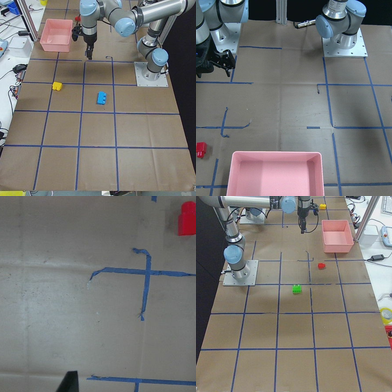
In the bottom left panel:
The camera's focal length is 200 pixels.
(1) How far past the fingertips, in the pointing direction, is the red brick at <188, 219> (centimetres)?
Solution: 23.1 cm
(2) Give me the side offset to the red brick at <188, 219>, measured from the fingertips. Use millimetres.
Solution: Right by 104 mm
